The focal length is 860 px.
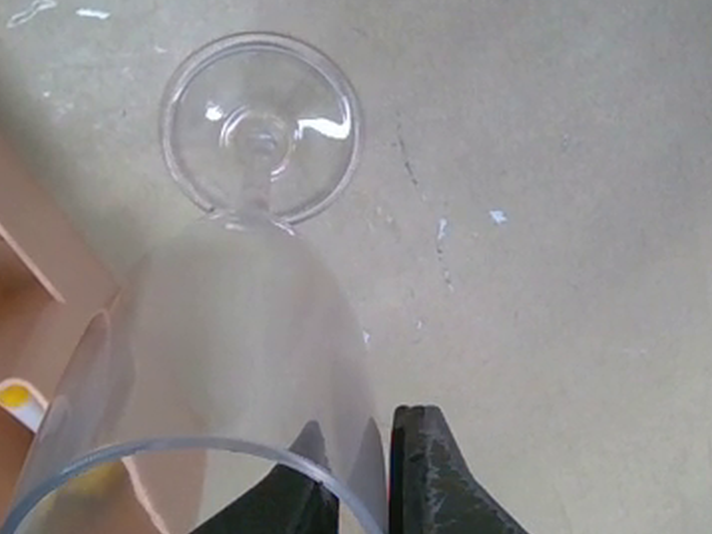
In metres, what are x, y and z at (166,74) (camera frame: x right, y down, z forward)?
(-0.063, -0.064, 0.295)

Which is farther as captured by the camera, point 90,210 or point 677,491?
point 677,491

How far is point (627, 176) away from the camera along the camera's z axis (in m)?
0.320

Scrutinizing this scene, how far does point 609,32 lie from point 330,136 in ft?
0.345

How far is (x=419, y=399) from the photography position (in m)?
0.356

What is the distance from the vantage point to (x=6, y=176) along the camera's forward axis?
290 mm

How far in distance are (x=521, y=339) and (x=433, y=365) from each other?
37 millimetres

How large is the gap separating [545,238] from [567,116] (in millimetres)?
48

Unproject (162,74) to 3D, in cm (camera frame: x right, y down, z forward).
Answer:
(-6.4, -6.4, 29.5)

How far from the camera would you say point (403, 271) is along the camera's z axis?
331 mm

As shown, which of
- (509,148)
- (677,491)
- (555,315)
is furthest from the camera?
(677,491)

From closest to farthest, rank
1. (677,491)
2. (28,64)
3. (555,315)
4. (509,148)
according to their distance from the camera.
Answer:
(28,64)
(509,148)
(555,315)
(677,491)

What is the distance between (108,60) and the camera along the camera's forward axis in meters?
0.292

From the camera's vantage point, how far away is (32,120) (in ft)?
0.981

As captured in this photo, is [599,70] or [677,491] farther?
[677,491]

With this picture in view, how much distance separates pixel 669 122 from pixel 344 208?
125 millimetres

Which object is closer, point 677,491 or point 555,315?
point 555,315

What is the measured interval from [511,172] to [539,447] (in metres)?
0.129

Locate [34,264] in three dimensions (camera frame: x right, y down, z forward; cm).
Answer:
(-9.9, -0.1, 27.6)

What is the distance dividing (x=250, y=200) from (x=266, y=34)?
0.059m

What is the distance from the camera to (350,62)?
0.297 meters

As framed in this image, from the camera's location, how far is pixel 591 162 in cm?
31.7

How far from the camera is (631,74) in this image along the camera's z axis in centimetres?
30.3
